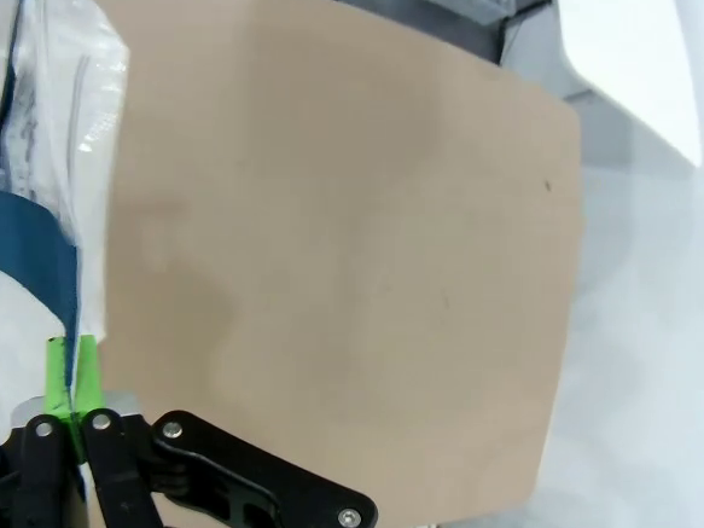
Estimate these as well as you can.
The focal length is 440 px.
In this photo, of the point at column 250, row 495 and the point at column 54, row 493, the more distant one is the point at column 250, row 495.
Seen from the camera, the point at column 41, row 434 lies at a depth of 8 centimeters.
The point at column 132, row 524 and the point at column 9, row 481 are 4 centimeters apart.
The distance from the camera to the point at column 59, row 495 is 6 centimeters.
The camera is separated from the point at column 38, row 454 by 7 centimeters.
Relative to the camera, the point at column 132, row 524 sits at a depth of 6 centimeters.
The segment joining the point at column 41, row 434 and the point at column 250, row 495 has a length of 5 centimeters.
